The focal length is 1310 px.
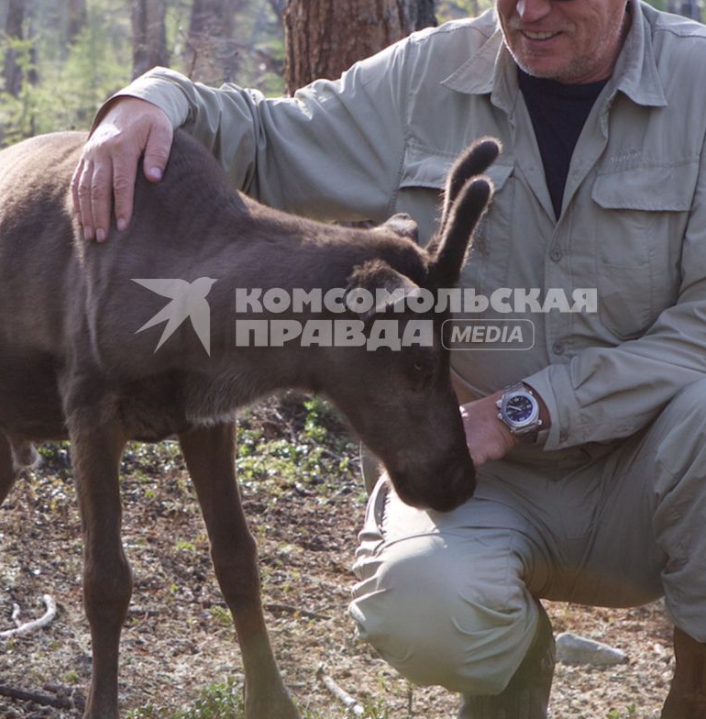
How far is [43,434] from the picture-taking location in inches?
155

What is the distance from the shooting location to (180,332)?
11.5 ft

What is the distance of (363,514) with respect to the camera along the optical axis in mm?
6292

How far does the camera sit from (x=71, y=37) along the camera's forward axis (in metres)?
23.8

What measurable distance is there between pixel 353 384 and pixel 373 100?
3.92 ft

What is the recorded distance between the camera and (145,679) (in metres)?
4.60

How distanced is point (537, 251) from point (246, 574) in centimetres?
133

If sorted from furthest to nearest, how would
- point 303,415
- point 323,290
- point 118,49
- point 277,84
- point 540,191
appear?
point 118,49, point 277,84, point 303,415, point 540,191, point 323,290

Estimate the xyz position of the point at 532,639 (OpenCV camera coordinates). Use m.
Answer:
(0.54, 0.84, 3.97)

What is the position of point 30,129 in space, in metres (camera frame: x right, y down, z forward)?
(-3.45, -2.46, 14.02)

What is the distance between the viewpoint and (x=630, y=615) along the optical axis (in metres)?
5.55

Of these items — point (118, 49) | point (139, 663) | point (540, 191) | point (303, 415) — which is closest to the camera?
point (540, 191)

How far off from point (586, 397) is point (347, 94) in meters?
1.34

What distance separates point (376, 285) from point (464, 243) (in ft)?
0.85

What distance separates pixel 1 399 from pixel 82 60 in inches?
532

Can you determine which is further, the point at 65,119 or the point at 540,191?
the point at 65,119

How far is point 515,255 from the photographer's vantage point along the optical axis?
406cm

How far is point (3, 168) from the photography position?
4.05m

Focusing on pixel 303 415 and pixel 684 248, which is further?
pixel 303 415

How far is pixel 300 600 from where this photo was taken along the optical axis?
5414 mm

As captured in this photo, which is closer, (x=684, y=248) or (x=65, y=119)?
(x=684, y=248)

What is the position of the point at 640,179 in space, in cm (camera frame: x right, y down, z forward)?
(86, -54, 391)

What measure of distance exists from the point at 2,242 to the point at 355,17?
3.11m
